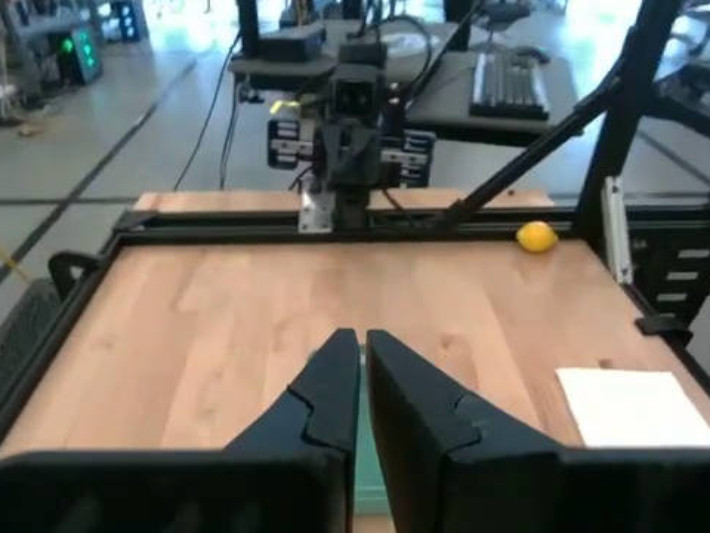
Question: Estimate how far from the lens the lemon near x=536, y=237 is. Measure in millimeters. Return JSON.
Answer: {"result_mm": 723}

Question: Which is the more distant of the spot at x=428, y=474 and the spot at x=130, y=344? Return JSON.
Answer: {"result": "spot at x=130, y=344"}

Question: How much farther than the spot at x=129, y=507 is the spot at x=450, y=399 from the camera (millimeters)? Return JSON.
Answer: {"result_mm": 38}

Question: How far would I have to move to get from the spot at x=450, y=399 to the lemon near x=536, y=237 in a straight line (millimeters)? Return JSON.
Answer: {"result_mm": 699}

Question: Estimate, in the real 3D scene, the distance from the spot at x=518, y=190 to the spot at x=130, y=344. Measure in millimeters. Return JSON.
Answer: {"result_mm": 702}

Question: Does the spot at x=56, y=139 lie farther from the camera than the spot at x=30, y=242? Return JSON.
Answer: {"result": true}

